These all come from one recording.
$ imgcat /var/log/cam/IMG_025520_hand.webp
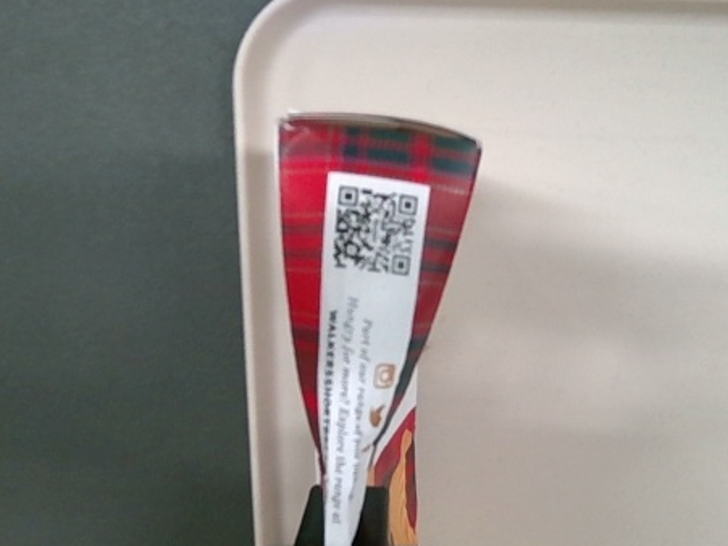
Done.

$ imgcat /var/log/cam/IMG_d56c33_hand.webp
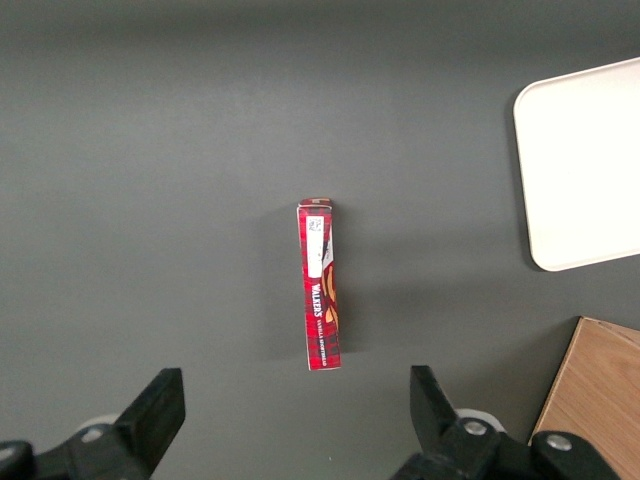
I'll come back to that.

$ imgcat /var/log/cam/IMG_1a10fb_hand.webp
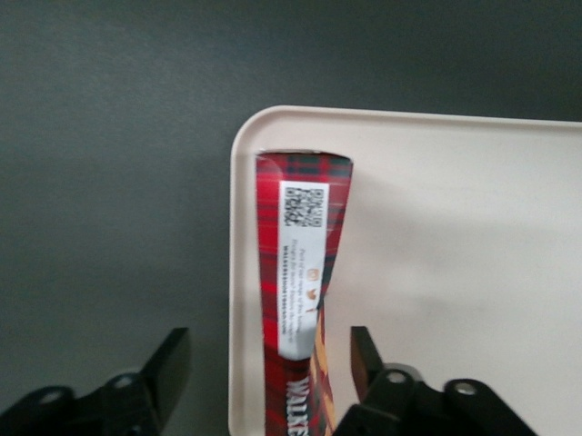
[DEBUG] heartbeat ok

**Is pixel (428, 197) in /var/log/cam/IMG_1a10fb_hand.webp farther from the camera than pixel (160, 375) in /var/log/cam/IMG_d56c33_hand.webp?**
Yes

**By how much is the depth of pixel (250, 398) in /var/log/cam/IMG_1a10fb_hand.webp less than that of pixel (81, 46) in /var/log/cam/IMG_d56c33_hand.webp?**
24.5 cm

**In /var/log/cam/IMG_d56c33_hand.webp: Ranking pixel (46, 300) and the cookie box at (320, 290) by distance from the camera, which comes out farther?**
Pixel (46, 300)

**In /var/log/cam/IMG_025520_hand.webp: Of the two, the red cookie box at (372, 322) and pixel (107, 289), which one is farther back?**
Pixel (107, 289)

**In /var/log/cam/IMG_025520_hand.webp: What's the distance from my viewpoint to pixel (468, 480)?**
25.5 cm

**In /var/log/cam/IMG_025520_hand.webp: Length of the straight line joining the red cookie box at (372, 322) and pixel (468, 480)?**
15.9 cm

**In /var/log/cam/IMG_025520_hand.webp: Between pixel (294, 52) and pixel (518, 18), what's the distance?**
7.9 cm

